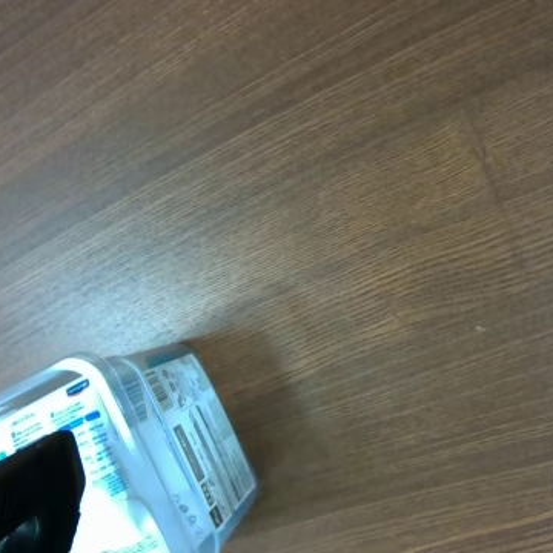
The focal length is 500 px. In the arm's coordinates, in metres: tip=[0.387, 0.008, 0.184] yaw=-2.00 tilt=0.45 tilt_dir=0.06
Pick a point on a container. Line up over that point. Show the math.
Container: at (169, 496)
Where the gripper would land: (411, 323)
Gap right in the image ≈ -0.105 m
Gap up in the image ≈ -0.074 m
Image right, in the arm's axes = (cos(yaw), sin(yaw)) = (cos(-2.00), sin(-2.00)) = (-0.416, -0.909)
Image up, in the arm's axes = (-sin(yaw), cos(yaw)) = (0.909, -0.416)
Move = gap right × image right + gap up × image up = -0.105 × (-0.416, -0.909) + (-0.074) × (0.909, -0.416) = (-0.024, 0.126) m
Target = tip + move = (0.387, 0.008) + (-0.024, 0.126) = (0.363, 0.134) m
Distance to move = √((-0.024)² + 0.126²) = 0.128 m
Already lined up (within 0.02 m)? 0.128 ≥ 0.02, so no
